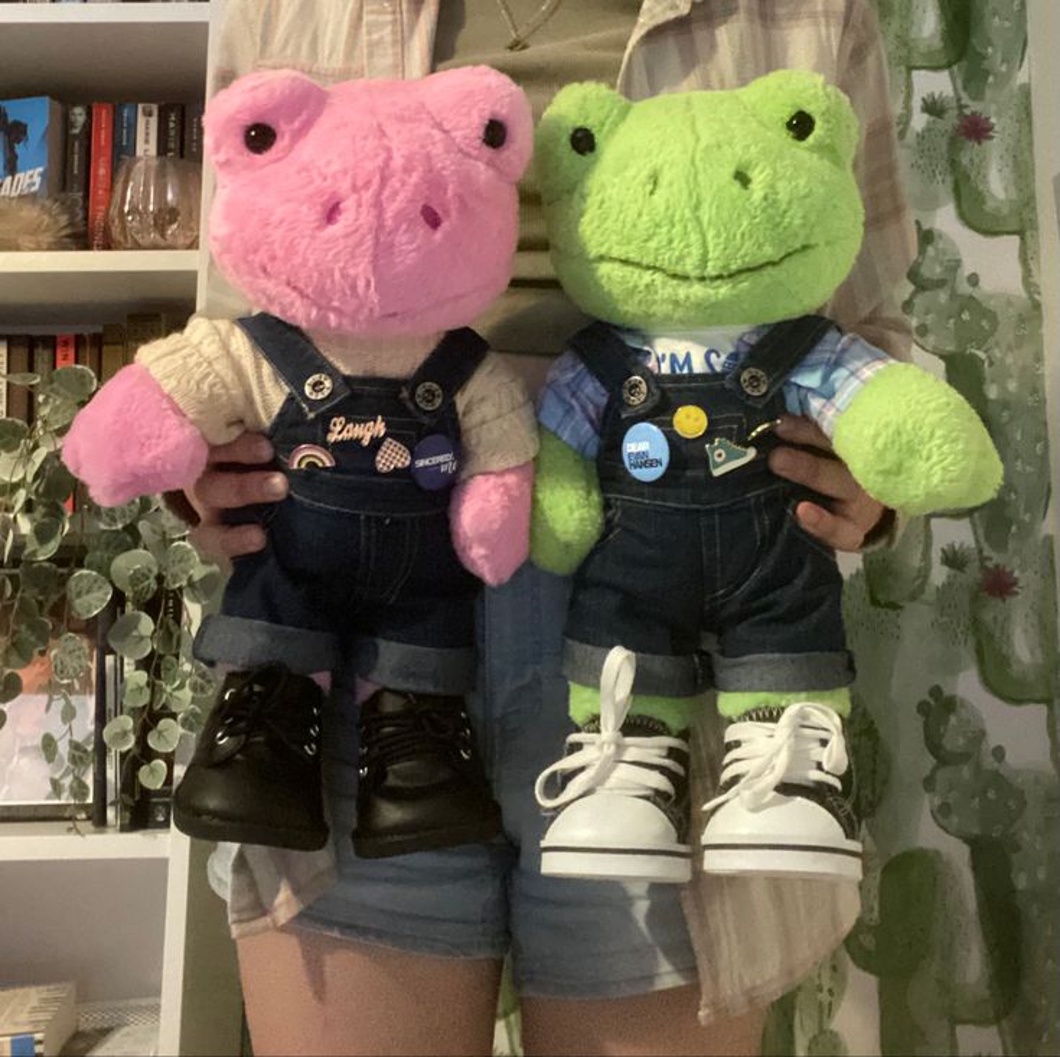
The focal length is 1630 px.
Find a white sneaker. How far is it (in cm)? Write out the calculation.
Position in the image: (617, 793)
Endpoints: (617, 877), (620, 646)
Span in the image = sqrt((620 - 617)**2 + (877 - 646)**2) = 231 px
True span ~ 11.8 cm
Distance from the camera = focal length * true span / span in the image = 1630 * 11.8 / 231 = 83.3 cm
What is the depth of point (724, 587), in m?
0.850
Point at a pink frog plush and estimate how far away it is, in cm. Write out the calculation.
Position in the image: (346, 443)
Endpoints: (318, 847), (364, 85)
Span in the image = sqrt((364 - 318)**2 + (847 - 85)**2) = 763 px
True span ~ 39.6 cm
Distance from the camera = focal length * true span / span in the image = 1630 * 39.6 / 763 = 84.6 cm
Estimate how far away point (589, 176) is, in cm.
85.1
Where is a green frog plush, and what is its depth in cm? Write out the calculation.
Position in the image: (698, 475)
Endpoints: (704, 867), (721, 94)
Span in the image = sqrt((721 - 704)**2 + (867 - 94)**2) = 773 px
True span ~ 40.2 cm
Distance from the camera = focal length * true span / span in the image = 1630 * 40.2 / 773 = 84.8 cm
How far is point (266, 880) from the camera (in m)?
0.889
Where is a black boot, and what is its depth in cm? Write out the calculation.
Position in the image: (258, 764)
Endpoints: (240, 842), (280, 665)
Span in the image = sqrt((280 - 240)**2 + (842 - 665)**2) = 181 px
True span ~ 9.4 cm
Distance from the camera = focal length * true span / span in the image = 1630 * 9.4 / 181 = 84.7 cm
